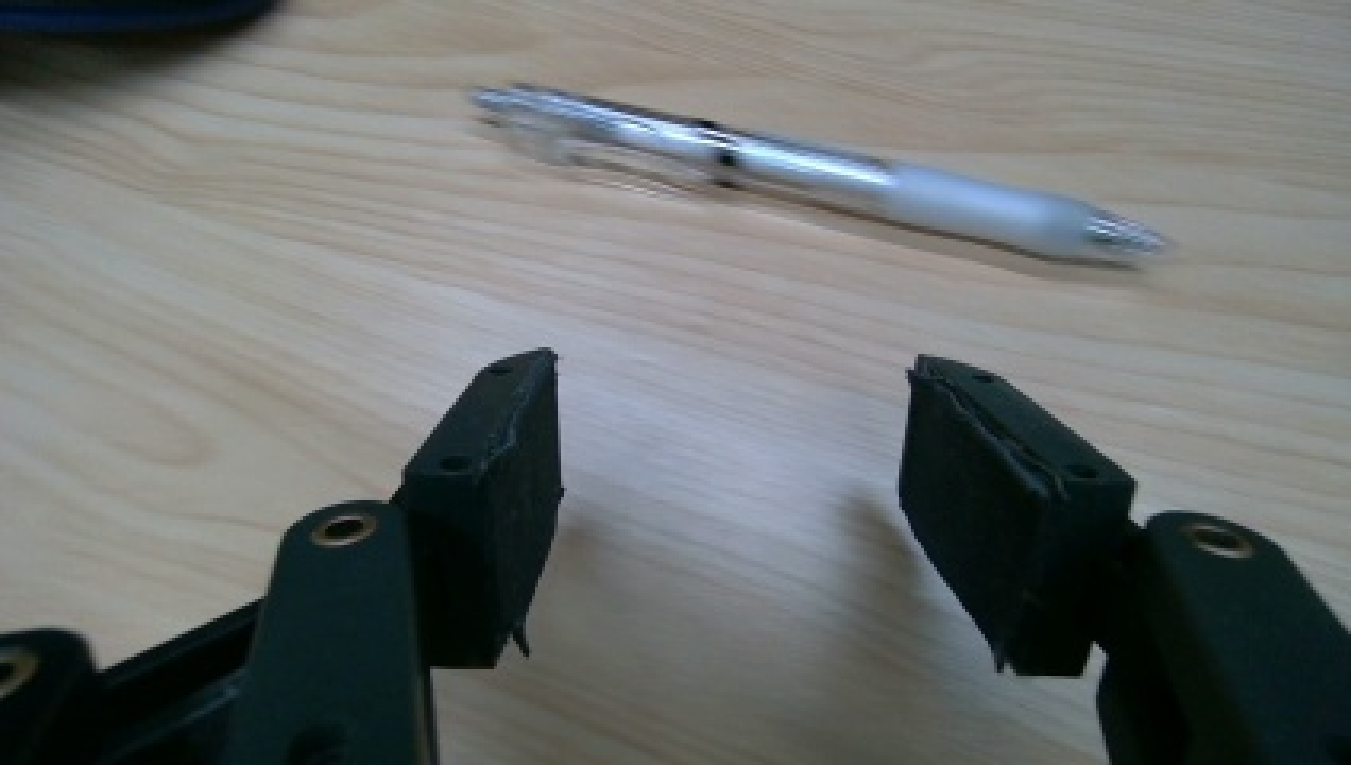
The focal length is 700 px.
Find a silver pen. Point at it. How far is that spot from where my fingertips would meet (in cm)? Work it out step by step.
Where the fingertips would meet: pixel (729, 422), depth ≈ 11.2 cm
Silver pen: pixel (584, 132), depth ≈ 15.1 cm
Ahead = object depth - fingertip depth = 15.1 - 11.2 = 3.9 cm
Right of the fingertips ≈ -2.8 cm
Down from the fingertips ≈ -6.1 cm
Straight-line distance = √(ahead² + right² + down²) = √(3.9² + (-2.8)² + (-6.1)²) = 7.8 cm
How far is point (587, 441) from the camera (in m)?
0.121
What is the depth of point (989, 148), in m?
0.157
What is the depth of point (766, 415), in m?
0.123
